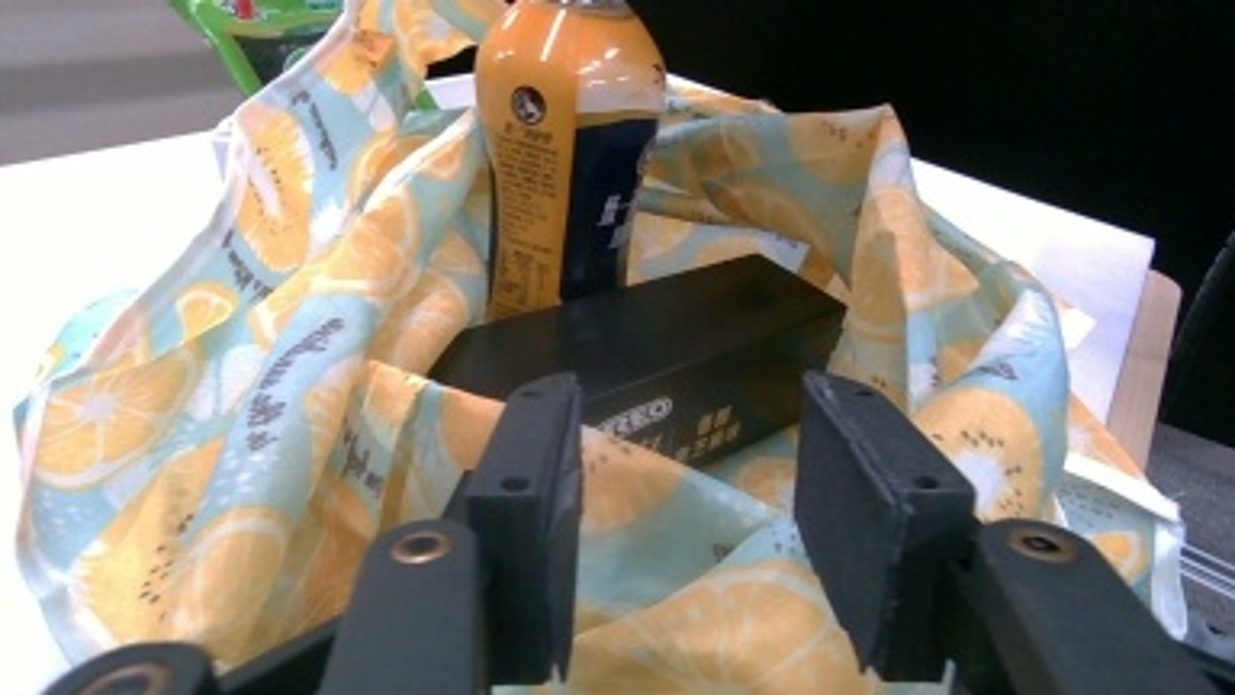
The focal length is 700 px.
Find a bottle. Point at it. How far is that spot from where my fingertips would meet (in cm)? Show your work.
Where the fingertips would meet: pixel (683, 433), depth ≈ 11.4 cm
Bottle: pixel (570, 72), depth ≈ 19.4 cm
Forward = object depth − fingertip depth = 19.4 − 11.4 = 8.0 cm
Right of the fingertips ≈ -2.5 cm
Down from the fingertips ≈ -9.5 cm
Distance = √(forward² + right² + down²) = √(8.0² + (-2.5)² + (-9.5)²) = 12.7 cm
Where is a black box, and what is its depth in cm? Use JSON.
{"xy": [686, 345], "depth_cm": 22.1}
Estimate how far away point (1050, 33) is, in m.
1.02
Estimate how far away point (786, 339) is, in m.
0.24
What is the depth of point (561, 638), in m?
0.08
